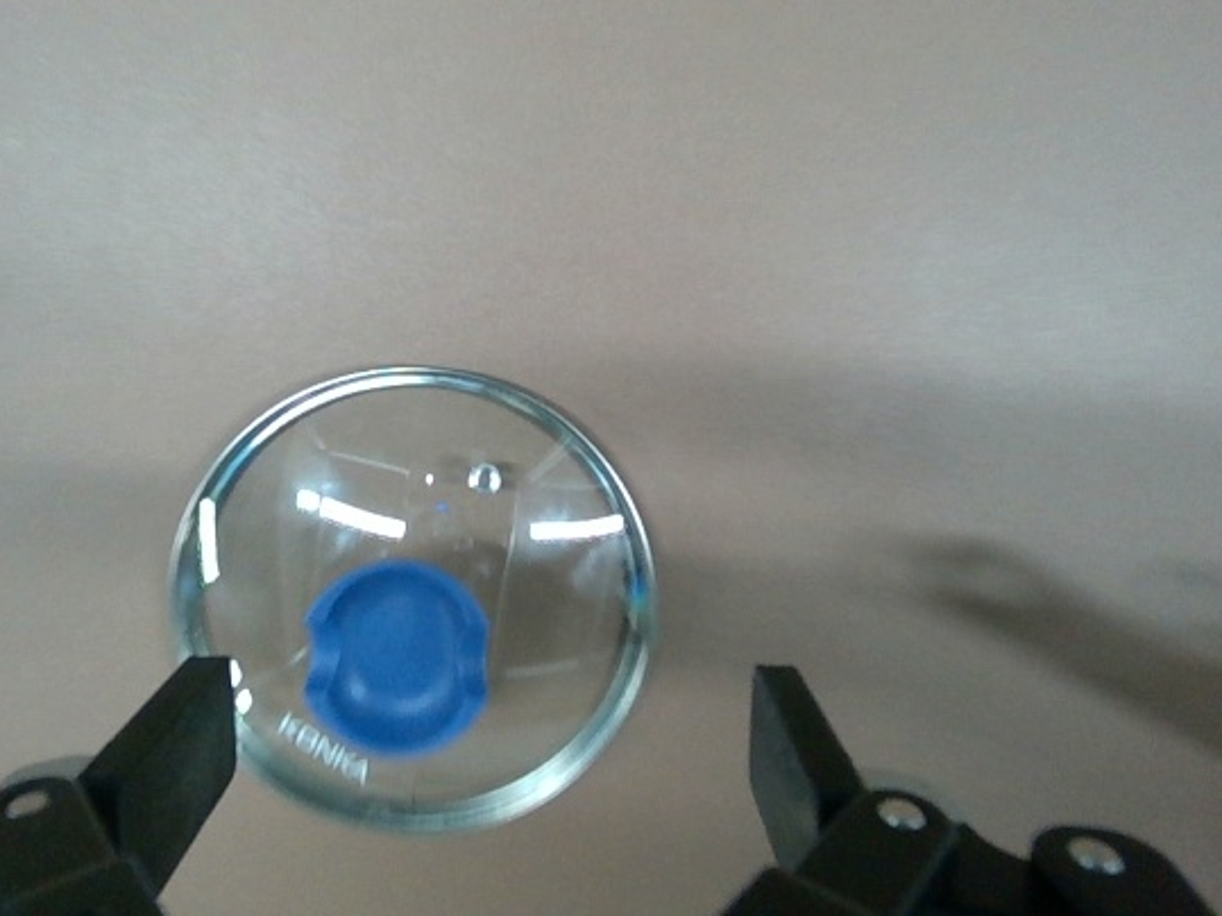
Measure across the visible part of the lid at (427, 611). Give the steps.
Real span ≈ 17.0 cm
Edges: (306, 391), (534, 804)
Span in the image = √((534 - 306)² + (804 - 391)²) = 472 px
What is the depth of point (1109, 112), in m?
0.314
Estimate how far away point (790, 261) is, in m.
0.311
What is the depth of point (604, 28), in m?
0.302
